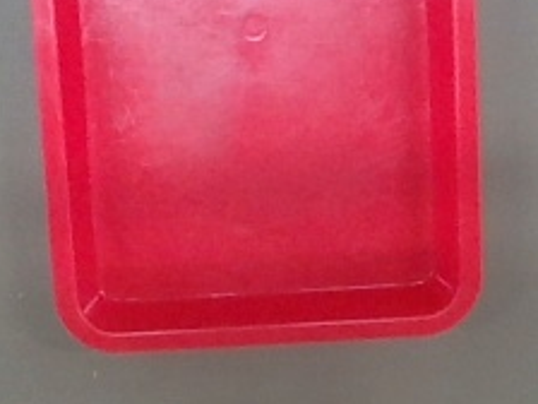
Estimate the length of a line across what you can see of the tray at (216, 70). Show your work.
Physical size: about 25.9 cm
Edges: (39, 80), (473, 57)
Size in the image = sqrt((473 - 39)^2 + (80 - 57)^2) = 435 px
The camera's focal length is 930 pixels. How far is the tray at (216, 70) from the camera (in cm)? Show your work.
Depth = focal length * physical size / size in the image = 930 * 25.9 / 435 = 55.4 cm
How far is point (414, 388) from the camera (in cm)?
60.9
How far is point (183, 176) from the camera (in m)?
0.59
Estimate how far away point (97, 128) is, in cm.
58.8
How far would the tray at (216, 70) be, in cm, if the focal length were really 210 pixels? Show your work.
Depth = focal length * physical size / size in the image = 210 * 25.9 / 435 = 12.5 cm
